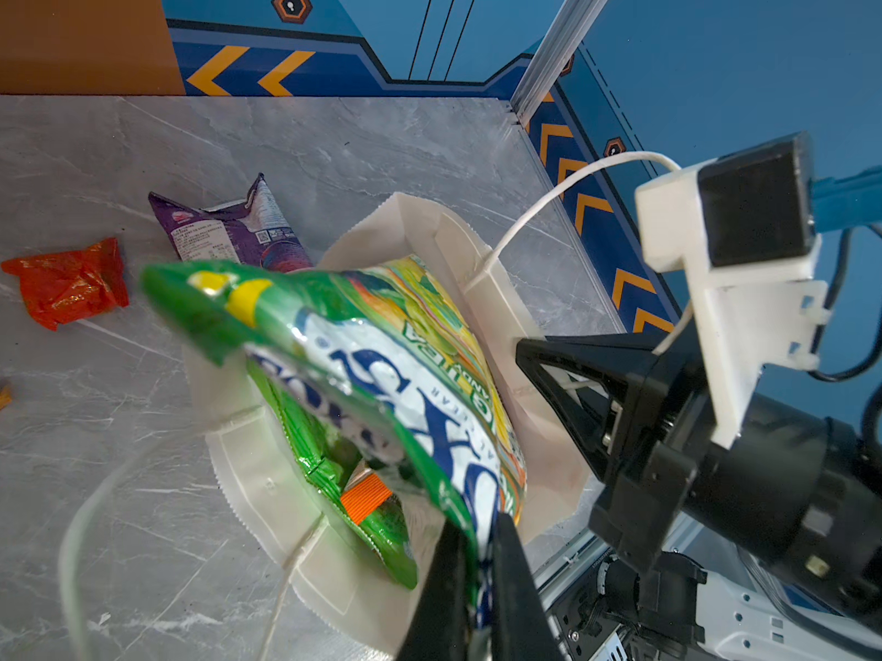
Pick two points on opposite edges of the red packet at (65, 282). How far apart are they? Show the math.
Actual span ~ 6.7 cm
Endpoints: (59, 252), (74, 320)
Span in the image = sqrt((74 - 59)**2 + (320 - 252)**2) = 70 px
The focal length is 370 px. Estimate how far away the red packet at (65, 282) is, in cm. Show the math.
Distance = focal length * actual span / span in the image = 370 * 6.7 / 70 = 35.4 cm
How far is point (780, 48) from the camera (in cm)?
46.2
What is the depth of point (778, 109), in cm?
48.0
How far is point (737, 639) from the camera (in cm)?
34.4
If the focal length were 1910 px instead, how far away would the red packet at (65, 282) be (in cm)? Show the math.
Distance = focal length * actual span / span in the image = 1910 * 6.7 / 70 = 182.8 cm
